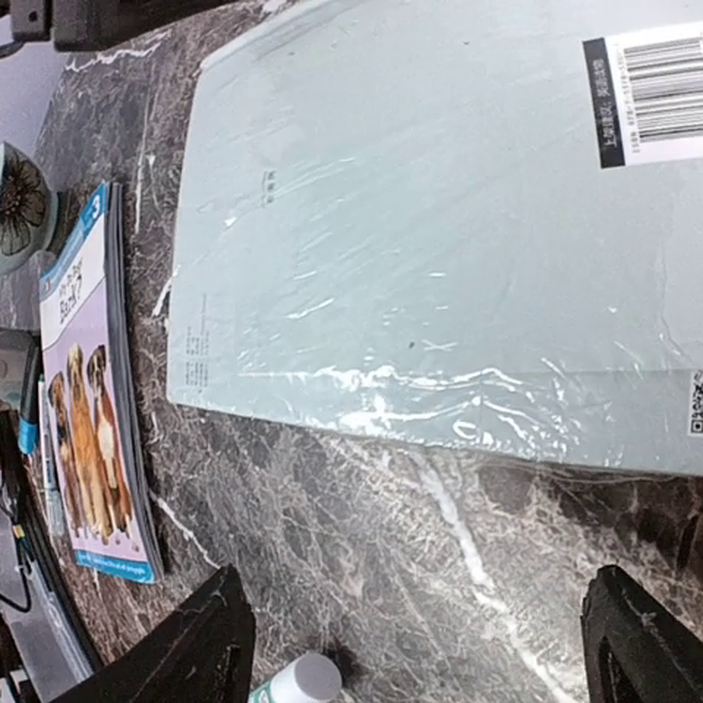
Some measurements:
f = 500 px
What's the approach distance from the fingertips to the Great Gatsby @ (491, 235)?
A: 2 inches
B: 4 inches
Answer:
A
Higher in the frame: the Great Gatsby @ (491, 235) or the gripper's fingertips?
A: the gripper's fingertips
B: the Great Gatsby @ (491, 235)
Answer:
B
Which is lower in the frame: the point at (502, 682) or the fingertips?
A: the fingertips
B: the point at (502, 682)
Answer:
B
